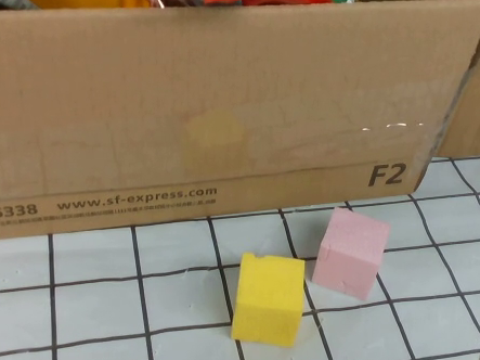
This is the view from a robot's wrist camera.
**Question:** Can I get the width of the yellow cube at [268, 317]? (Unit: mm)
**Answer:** I'd put it at 37mm.

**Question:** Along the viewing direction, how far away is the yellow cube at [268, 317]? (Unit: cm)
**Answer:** Roughly 36.4cm from the viewpoint.

